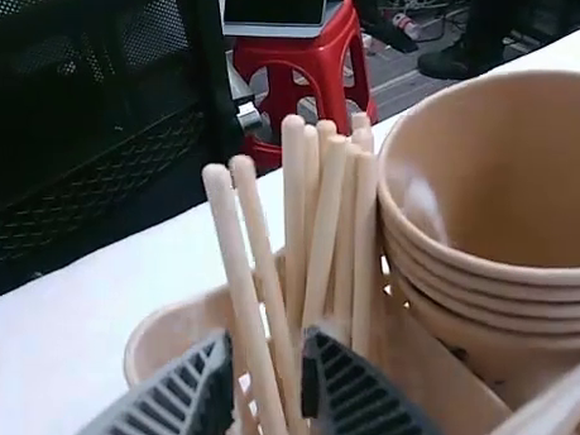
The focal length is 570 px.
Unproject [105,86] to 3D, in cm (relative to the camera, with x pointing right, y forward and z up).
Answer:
(-16.7, 51.3, 11.8)

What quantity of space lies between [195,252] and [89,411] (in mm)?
114

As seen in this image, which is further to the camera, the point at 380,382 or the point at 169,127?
the point at 169,127

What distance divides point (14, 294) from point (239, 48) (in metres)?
0.786

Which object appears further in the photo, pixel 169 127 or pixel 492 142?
pixel 169 127

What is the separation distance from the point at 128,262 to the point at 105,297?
0.095 ft

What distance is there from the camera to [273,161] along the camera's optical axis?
3.740 feet

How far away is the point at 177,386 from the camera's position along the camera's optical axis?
0.107 metres

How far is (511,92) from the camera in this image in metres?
0.161

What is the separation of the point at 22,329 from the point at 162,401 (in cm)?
27.2

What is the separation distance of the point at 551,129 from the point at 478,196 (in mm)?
29

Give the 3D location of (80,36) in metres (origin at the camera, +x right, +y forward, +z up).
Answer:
(-0.173, 0.468, 0.150)

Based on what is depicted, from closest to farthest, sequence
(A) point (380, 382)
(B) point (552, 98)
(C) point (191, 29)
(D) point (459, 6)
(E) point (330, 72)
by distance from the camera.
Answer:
1. (A) point (380, 382)
2. (B) point (552, 98)
3. (C) point (191, 29)
4. (E) point (330, 72)
5. (D) point (459, 6)

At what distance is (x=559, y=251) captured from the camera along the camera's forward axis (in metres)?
0.180

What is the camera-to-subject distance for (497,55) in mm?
1454

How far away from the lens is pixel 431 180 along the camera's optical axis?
17.4 centimetres

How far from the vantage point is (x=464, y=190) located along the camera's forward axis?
18.1cm

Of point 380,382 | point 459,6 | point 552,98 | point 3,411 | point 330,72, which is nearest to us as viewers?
point 380,382

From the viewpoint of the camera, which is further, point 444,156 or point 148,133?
point 148,133

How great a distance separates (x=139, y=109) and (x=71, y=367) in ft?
1.002

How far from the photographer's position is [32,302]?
34.9 centimetres

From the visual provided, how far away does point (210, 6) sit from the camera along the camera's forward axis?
52.0cm

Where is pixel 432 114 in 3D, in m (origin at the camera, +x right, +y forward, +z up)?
(0.039, 0.161, 0.028)
